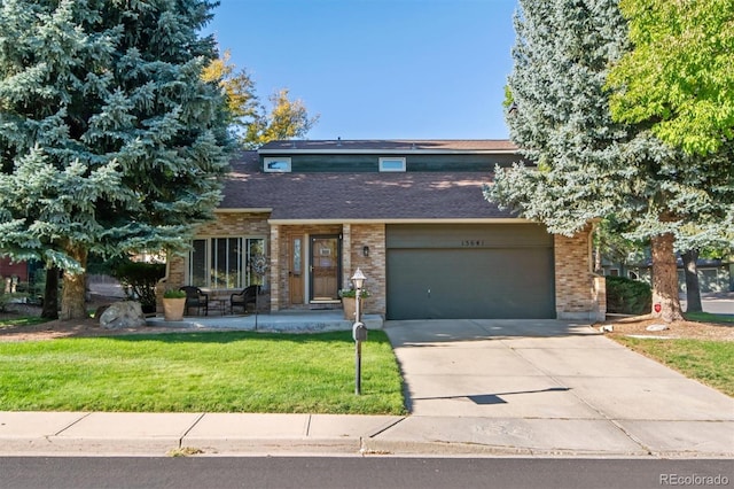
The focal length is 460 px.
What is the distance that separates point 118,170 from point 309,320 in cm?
548

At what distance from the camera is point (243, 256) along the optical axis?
14.0 m

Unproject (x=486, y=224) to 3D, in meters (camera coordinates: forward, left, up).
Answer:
(13.71, -3.55, 0.59)

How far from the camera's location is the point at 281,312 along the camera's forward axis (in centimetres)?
1305

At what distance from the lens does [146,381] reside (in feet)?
22.0

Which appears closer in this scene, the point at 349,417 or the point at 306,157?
the point at 349,417

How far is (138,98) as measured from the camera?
9.79 m

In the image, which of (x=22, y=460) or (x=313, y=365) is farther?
(x=313, y=365)

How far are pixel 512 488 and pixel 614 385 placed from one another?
4.09 metres

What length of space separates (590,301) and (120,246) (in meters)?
12.4

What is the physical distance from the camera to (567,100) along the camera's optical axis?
11156mm

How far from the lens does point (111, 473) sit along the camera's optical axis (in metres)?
4.30

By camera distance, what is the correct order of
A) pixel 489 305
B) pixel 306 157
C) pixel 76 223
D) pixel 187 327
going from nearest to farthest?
pixel 76 223 < pixel 187 327 < pixel 489 305 < pixel 306 157

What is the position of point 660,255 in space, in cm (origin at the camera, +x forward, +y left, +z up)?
(1190, -754, -28)

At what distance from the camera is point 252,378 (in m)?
6.89

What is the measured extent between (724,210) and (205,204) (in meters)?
11.6

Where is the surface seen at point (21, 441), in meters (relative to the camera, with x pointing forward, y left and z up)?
(4.87, 3.64, -2.07)

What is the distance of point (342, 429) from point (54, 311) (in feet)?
39.6

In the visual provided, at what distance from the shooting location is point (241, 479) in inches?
165

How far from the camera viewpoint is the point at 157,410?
5758 millimetres

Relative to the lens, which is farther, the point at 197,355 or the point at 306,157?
the point at 306,157

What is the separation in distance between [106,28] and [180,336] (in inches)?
283

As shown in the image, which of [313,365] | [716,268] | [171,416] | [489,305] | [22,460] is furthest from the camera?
[716,268]
